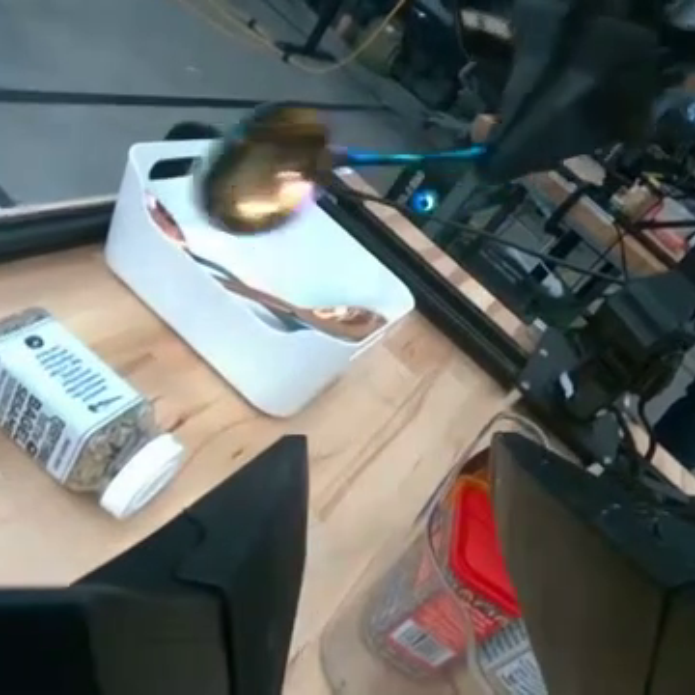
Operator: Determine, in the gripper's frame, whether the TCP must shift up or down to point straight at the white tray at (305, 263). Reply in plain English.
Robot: In the gripper frame, the vertical direction toward the white tray at (305, 263) is down.
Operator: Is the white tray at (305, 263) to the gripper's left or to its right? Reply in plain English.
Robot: Relative to the end effector, the white tray falls on the left.
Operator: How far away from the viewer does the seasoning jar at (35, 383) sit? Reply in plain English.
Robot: Looking through the camera, the seasoning jar at (35, 383) is about 0.283 m away.
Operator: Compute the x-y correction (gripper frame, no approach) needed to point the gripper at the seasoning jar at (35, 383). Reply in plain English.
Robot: Aligning the claw with the seasoning jar at (35, 383) in the end effector's frame takes 0.154 m to the left and 0.054 m down.
